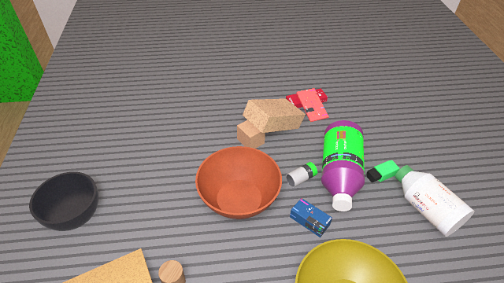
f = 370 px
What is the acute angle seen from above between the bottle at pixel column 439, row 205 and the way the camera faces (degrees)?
31°
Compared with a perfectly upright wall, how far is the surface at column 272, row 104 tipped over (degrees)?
65°
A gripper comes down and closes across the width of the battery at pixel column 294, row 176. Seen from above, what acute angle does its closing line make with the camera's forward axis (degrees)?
33°
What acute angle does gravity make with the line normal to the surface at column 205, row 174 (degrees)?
66°
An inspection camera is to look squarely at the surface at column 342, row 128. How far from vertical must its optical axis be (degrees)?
15°
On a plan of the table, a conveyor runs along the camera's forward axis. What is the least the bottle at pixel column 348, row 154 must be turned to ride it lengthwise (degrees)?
10°
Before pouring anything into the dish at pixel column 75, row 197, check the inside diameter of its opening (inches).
4 inches
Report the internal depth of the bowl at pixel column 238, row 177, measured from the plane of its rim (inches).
2 inches
